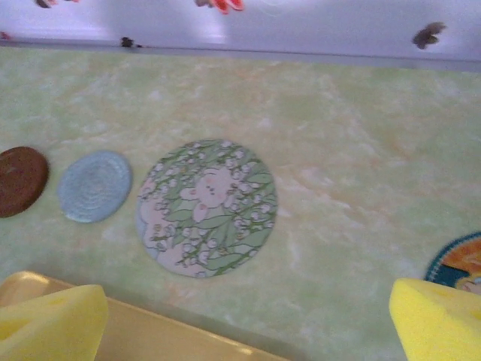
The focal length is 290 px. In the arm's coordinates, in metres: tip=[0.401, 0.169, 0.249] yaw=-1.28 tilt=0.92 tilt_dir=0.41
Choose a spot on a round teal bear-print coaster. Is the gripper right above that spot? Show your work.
Round teal bear-print coaster: pixel (207, 203)
Where the gripper would land: (284, 319)
Gap right in the image ≈ -0.084 m
Gap up in the image ≈ 0.133 m
Image right, in the arm's axes = (cos(yaw), sin(yaw)) = (cos(-1.28), sin(-1.28)) = (0.287, -0.958)
Image up, in the arm's axes = (-sin(yaw), cos(yaw)) = (0.958, 0.287)
Move = gap right × image right + gap up × image up = -0.084 × (0.287, -0.958) + 0.133 × (0.958, 0.287) = (0.103, 0.119) m
Goal = tip + move = (0.401, 0.169) + (0.103, 0.119) = (0.504, 0.288) m
Length of the move = √(0.103² + 0.119²) = 0.157 m
Lined up (within 0.02 m)? 0.157 ≥ 0.02, so no
